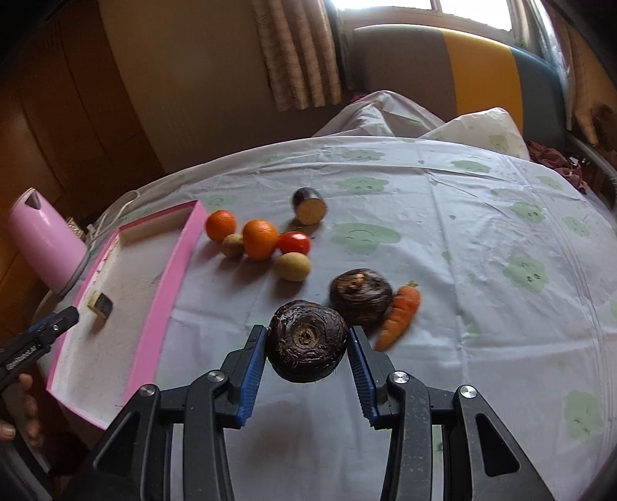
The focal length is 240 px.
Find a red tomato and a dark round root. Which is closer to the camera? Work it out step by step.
Red tomato: pixel (294, 242), depth ~ 21.6 cm
Dark round root: pixel (307, 341), depth ~ 10.8 cm
Depths: 10.8 < 21.6
Closer to the camera: dark round root
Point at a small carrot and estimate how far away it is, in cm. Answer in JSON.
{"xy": [399, 312], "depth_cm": 15.4}
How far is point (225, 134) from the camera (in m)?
1.21
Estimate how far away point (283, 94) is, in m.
0.85
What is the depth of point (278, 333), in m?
0.11
